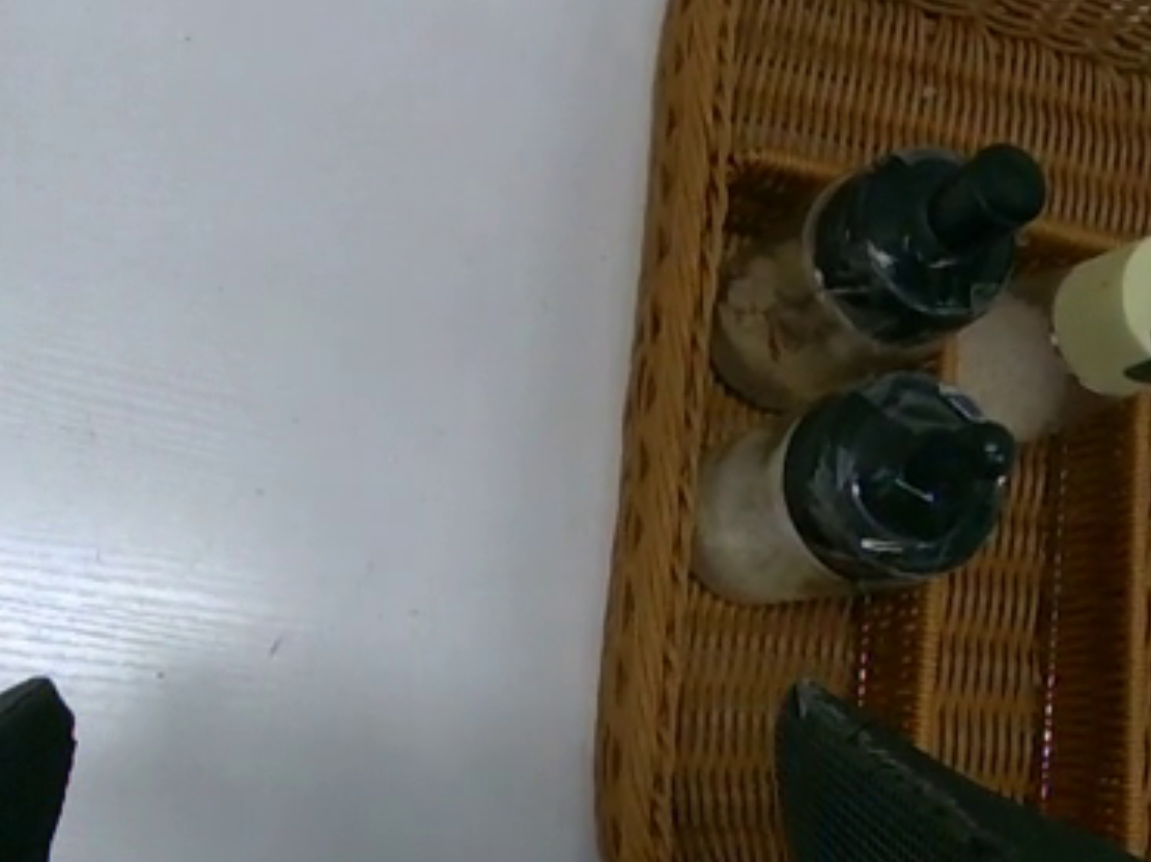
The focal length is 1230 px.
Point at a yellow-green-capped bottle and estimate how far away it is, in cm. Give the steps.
Pixel: (1149, 309)
Edge pixels: (1071, 268), (1124, 401)
Size in the image = √((1124 − 1071)² + (401 − 268)²) = 143 px
True size ≈ 4.9 cm
Depth = focal length × true size / size in the image = 1230 × 4.9 / 143 = 42.1 cm
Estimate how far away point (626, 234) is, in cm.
47.5
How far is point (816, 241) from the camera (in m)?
0.384
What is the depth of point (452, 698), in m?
0.441
